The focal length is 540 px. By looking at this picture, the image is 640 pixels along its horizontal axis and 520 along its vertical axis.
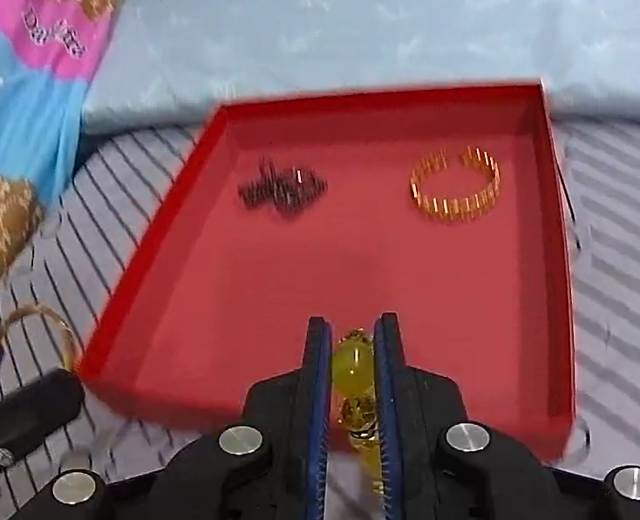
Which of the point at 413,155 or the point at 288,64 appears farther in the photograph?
the point at 288,64

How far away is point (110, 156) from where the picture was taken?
48.0 centimetres

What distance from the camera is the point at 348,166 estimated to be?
1.262 ft

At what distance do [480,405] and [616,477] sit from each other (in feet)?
0.624

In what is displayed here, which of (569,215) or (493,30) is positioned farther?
(493,30)

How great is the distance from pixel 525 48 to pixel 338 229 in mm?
207

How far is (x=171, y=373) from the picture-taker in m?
0.307

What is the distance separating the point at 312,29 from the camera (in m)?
0.472

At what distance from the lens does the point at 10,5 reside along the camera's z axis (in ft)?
1.667

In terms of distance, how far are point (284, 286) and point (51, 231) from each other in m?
0.238

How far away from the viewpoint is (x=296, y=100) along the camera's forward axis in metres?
0.382

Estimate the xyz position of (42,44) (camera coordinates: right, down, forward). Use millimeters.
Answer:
(-335, -246, 544)

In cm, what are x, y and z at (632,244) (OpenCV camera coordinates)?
(18.1, -0.5, 27.7)

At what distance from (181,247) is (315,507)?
304 mm

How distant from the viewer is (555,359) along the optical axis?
0.233 meters

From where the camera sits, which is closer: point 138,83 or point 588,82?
point 588,82

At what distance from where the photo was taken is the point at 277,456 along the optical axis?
0.078 meters

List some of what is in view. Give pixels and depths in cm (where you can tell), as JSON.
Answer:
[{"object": "gold ribbed cuff", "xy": [453, 185], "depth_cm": 34.6}, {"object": "yellow bead bracelet", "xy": [357, 379]}]
